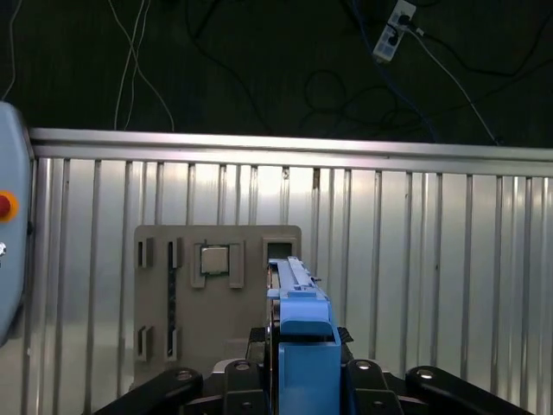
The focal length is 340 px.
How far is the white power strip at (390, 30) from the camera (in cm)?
124.7
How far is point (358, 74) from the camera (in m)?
1.278
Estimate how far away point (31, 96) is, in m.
1.274
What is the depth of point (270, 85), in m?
1.273
